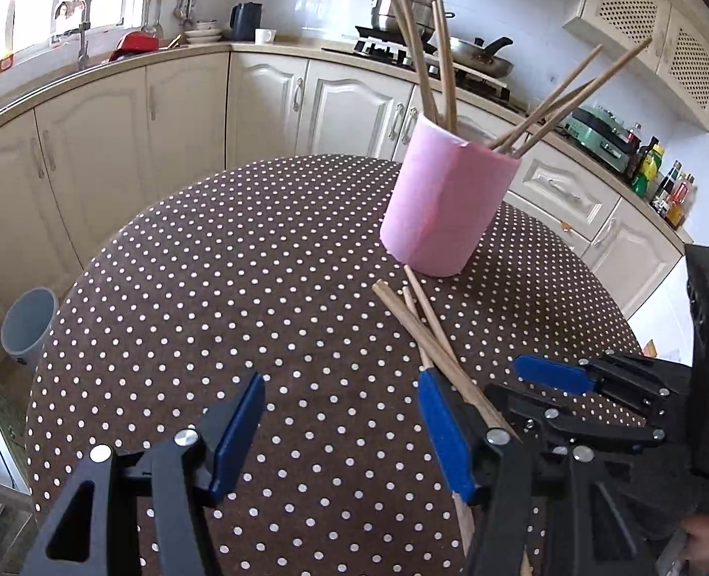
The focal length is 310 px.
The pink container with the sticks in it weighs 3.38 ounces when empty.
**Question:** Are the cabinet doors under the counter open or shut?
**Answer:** They are shut.

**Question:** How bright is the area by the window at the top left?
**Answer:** Very bright, almost washed out.

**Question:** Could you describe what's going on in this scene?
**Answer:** A round table with a brown and white polka-dot cover stands in a kitchen, holding a pink container of wooden sticks with a few more sticks lying beside it. Black grippers with blue pads reach in from the bottom and right edges. Behind the table are cream cabinets, a counter with a stove and pans, and a group of bottles.

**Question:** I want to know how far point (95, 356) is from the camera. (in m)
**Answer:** 0.123

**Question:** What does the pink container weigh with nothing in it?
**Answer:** The pink container weighs 3.38 ounces when empty.

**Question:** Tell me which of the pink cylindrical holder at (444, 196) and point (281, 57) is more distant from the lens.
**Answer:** point (281, 57)

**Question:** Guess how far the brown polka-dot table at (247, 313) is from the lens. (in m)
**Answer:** 0.170

